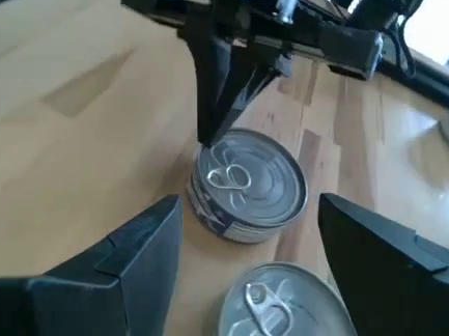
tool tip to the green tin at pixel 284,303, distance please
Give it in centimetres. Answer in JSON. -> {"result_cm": 11.0}
